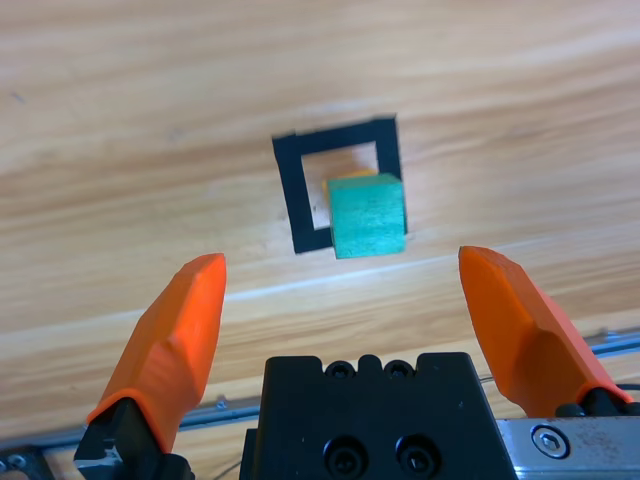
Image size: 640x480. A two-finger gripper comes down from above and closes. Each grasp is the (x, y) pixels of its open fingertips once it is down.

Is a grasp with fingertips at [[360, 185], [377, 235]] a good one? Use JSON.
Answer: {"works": false, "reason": "too_narrow"}

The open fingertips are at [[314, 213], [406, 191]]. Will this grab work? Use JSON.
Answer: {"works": true}

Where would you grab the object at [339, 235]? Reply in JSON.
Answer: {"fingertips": [[313, 219], [409, 205]]}

